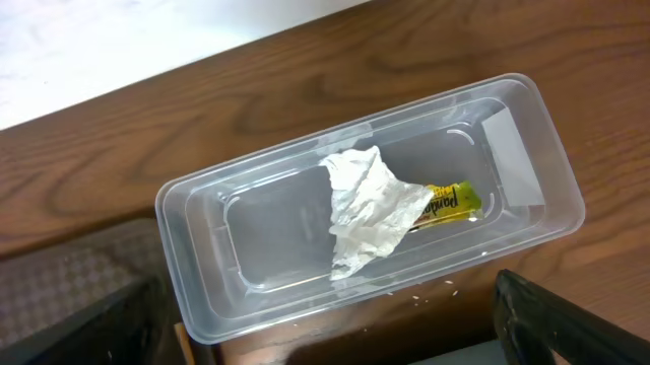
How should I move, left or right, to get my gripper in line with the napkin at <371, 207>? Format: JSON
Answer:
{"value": "right"}
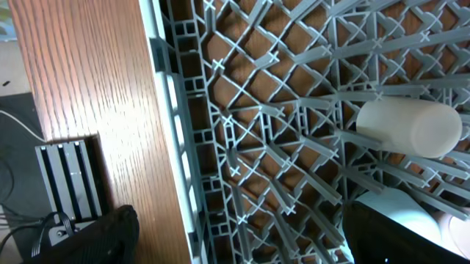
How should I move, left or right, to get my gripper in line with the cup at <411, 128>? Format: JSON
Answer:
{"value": "right"}
